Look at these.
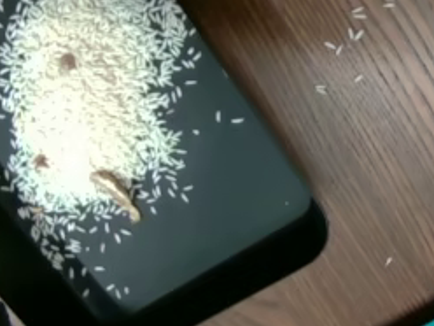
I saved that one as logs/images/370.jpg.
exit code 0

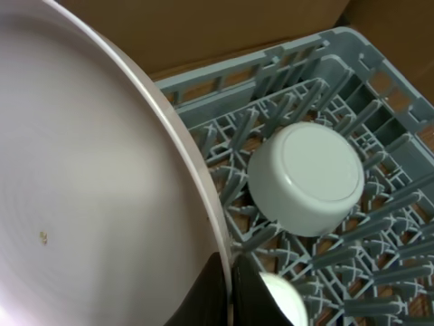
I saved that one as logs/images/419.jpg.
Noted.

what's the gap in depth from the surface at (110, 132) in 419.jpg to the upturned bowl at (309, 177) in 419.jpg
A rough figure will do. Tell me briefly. About 6 inches.
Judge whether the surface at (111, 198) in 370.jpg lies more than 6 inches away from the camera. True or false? True.
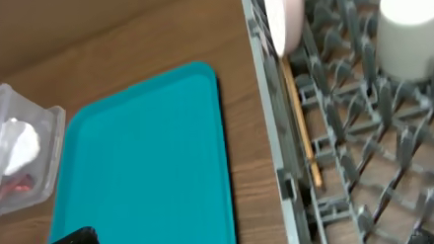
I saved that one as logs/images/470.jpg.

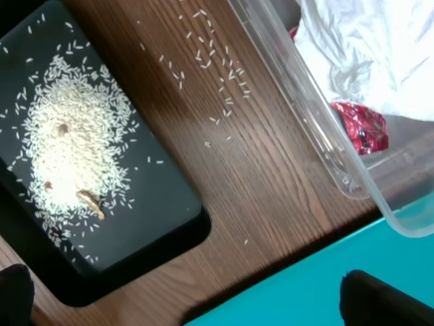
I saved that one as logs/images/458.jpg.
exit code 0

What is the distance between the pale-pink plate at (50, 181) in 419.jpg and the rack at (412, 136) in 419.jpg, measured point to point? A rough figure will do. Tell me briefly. I get 16 inches.
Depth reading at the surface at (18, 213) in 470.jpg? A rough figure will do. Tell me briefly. Its depth is about 23 inches.
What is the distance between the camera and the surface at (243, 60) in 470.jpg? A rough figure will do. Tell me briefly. It's roughly 19 inches from the lens.
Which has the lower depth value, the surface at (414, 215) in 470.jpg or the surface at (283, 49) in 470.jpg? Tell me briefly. The surface at (414, 215) in 470.jpg is the nearer one.
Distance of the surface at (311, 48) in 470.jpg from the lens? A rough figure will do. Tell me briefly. Approximately 15 inches.
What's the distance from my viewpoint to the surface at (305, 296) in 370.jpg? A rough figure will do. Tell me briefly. Close to 14 inches.
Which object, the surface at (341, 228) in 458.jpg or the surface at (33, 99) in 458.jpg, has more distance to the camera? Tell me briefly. The surface at (341, 228) in 458.jpg, I'd say.
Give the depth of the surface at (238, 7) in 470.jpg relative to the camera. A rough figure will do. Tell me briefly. It's roughly 21 inches from the lens.
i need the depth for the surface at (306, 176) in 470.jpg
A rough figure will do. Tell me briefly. Its depth is about 13 inches.
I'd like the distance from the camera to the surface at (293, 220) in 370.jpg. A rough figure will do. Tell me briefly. Roughly 13 inches.
